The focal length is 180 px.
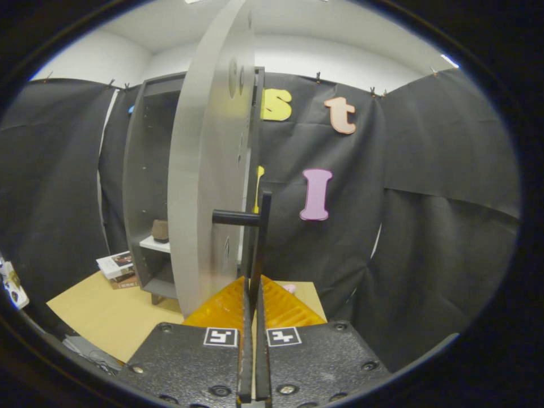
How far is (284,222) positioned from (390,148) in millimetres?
795

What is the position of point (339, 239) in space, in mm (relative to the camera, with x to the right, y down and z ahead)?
(383, 228, 963)

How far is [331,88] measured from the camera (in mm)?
849

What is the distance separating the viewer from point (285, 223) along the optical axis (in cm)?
96.1

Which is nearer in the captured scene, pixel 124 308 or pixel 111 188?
pixel 124 308

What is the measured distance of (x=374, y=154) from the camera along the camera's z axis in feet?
2.92

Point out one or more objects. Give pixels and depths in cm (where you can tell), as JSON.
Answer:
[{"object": "black bar handle", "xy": [263, 226]}, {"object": "light wooden board", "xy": [107, 314]}, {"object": "white shelf", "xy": [156, 245], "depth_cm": 49.4}, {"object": "grey shoe cabinet", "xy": [144, 187], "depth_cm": 49.7}]

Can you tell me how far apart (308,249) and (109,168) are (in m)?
1.36

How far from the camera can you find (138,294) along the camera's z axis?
0.56m

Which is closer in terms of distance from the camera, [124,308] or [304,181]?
[124,308]

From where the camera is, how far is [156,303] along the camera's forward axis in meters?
0.54

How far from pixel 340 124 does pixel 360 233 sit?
2.292ft

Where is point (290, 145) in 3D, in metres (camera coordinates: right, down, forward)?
(0.103, -0.347, 0.912)

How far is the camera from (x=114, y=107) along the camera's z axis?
706mm

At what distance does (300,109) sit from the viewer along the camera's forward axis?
34.64 inches

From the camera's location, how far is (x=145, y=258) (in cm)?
52.5

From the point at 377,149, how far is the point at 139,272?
1.33 metres
